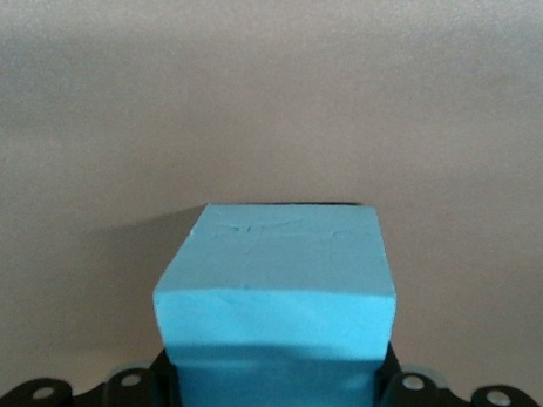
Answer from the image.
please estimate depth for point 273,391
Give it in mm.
approx. 125 mm
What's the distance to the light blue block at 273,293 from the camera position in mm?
approx. 113 mm
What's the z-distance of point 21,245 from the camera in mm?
approx. 173 mm
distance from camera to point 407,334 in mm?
approx. 192 mm
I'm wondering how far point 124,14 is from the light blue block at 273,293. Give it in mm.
approx. 98 mm
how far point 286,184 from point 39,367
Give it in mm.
approx. 126 mm
